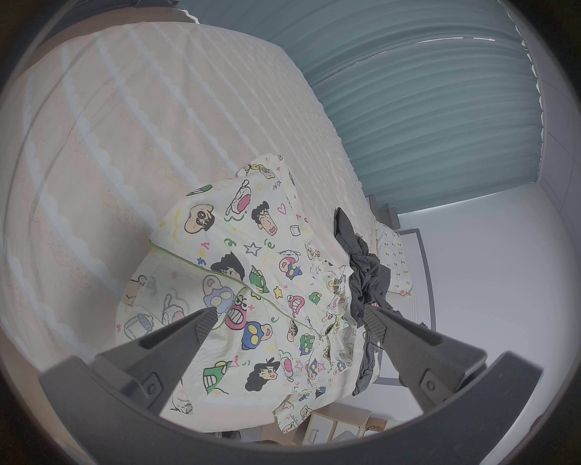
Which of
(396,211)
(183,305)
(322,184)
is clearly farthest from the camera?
(396,211)

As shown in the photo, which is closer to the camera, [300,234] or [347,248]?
[300,234]

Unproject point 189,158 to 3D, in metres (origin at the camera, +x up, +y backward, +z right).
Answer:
(0.102, -0.183, -0.139)

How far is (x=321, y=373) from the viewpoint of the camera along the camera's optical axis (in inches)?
11.84

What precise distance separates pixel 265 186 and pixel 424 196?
201.9cm

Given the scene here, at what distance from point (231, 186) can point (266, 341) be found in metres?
0.228

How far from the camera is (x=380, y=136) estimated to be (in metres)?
1.124

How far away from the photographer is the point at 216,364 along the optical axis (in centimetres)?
13.3

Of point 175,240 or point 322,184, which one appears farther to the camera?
point 322,184

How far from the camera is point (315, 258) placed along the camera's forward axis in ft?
1.264

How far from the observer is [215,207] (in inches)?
7.89

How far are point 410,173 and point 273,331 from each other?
1.794m

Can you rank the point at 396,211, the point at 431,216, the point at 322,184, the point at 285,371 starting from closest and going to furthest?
the point at 285,371 → the point at 322,184 → the point at 431,216 → the point at 396,211

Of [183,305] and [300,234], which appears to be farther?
[300,234]

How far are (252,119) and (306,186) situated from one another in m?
0.227

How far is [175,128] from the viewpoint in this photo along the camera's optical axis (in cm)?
16.7

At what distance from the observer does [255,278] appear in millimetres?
229

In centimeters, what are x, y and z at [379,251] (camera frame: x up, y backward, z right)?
(-16.2, -123.2, 77.3)

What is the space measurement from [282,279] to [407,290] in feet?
4.489

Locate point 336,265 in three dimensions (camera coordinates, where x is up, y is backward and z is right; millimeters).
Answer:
(-110, -500, 157)

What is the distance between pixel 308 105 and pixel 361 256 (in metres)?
0.759

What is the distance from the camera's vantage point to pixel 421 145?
1.033 meters

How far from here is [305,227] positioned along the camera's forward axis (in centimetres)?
35.7
